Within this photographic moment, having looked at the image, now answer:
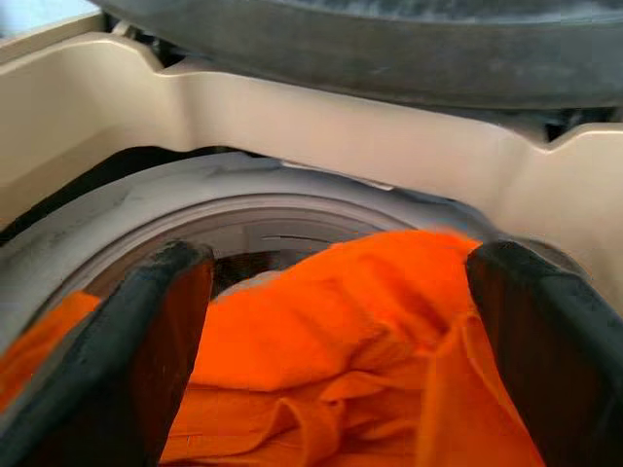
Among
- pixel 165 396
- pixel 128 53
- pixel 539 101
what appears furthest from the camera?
pixel 128 53

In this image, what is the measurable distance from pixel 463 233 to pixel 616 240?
107 mm

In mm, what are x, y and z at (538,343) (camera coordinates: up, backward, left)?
(-21, -72, -42)

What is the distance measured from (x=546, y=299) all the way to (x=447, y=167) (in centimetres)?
24.2

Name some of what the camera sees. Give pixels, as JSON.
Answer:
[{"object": "orange garment", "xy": [331, 361]}]

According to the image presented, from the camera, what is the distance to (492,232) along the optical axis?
327 mm

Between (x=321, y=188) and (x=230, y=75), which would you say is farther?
(x=321, y=188)

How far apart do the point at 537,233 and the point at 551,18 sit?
0.14m

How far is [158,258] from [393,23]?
23.3 cm

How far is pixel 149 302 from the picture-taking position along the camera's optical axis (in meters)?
0.07

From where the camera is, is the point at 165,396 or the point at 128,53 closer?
the point at 165,396

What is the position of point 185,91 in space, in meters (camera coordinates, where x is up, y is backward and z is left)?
(0.109, -0.313, 0.100)

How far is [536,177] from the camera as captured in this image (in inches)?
10.53

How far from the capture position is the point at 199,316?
0.09 meters

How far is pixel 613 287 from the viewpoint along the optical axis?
24.8 cm

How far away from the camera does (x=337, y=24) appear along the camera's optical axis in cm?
25.7

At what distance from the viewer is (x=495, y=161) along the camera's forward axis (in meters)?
0.28

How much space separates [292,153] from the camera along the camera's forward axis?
0.34 metres
